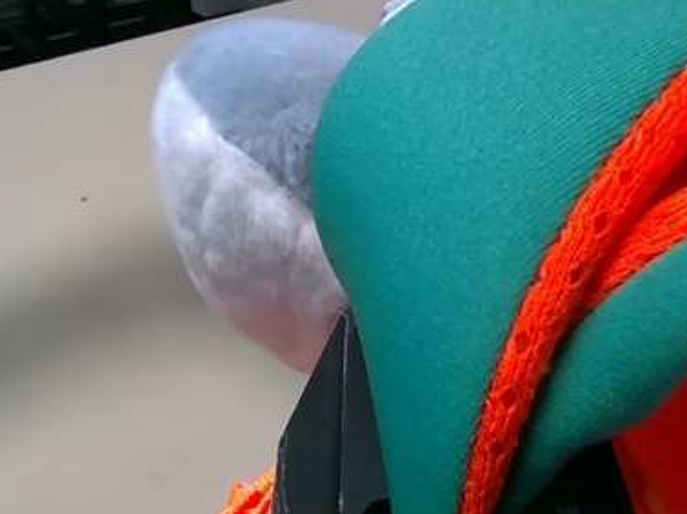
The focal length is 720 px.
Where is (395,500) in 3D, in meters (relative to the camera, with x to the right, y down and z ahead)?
(0.006, 0.026, 0.077)

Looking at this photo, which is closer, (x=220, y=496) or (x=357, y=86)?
(x=357, y=86)

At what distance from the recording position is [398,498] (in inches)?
2.98

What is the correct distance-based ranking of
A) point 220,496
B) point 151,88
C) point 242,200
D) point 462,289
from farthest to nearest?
point 151,88
point 220,496
point 242,200
point 462,289

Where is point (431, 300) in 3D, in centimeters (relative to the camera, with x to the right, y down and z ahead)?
(0.9, 0.4, 7.3)

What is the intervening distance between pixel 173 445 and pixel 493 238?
0.289 m

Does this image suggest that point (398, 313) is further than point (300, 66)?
No

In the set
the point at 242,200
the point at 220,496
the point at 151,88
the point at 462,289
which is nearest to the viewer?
the point at 462,289

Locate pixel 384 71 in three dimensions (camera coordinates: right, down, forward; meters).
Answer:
(0.005, -0.021, 0.083)

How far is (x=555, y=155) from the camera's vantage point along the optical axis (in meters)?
0.068

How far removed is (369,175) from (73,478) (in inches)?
11.18

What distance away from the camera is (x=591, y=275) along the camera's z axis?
0.067 meters

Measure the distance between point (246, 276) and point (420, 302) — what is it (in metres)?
0.061

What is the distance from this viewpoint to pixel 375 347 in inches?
3.20

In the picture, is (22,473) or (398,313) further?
(22,473)

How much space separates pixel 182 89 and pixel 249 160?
0.022 metres

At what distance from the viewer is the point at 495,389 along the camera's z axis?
0.068 m

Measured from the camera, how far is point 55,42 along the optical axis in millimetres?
1234

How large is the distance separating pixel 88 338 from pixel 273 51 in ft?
0.969

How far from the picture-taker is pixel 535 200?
68 millimetres

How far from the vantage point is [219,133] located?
125 mm

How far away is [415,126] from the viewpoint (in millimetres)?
78
